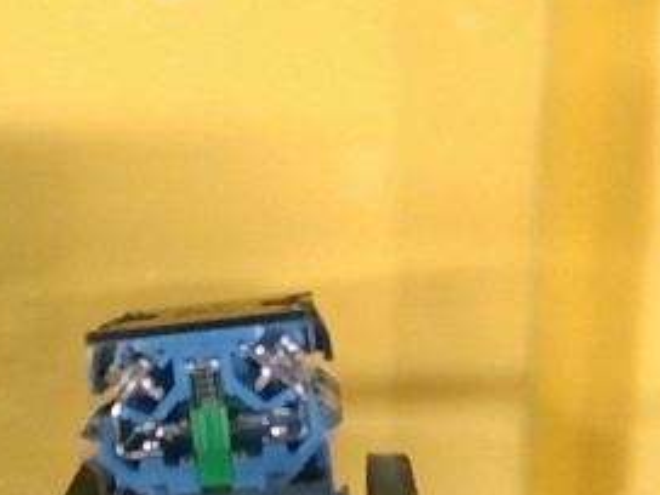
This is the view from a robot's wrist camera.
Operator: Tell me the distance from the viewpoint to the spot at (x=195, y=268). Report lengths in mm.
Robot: 186 millimetres
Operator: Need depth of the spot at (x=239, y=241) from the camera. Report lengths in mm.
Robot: 186 millimetres
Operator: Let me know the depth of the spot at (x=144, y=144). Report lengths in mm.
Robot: 177 millimetres
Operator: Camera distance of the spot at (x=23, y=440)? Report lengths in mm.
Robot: 192 millimetres
